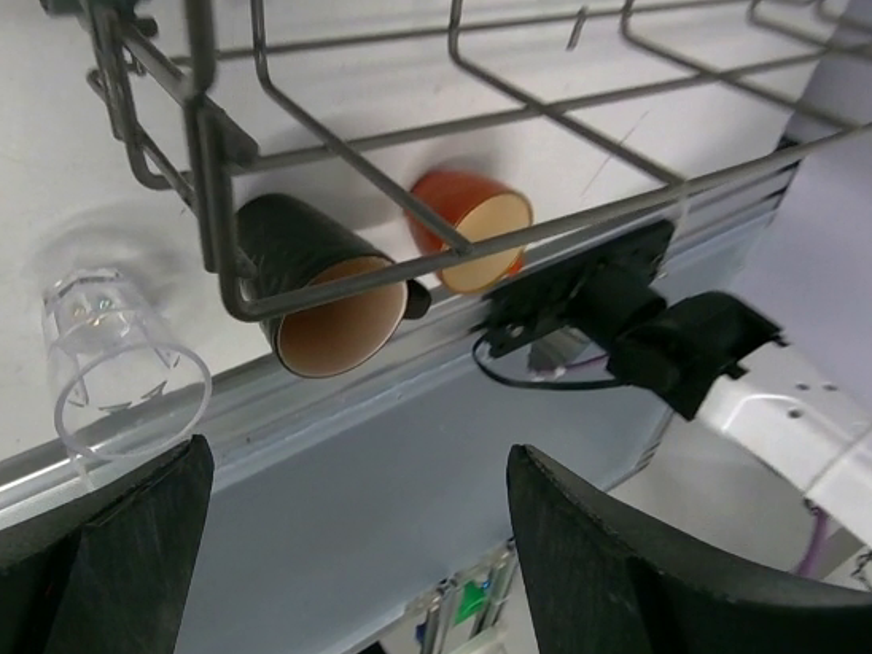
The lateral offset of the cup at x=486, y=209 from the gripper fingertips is 0.057 metres right.
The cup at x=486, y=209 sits 0.325 metres from the camera.
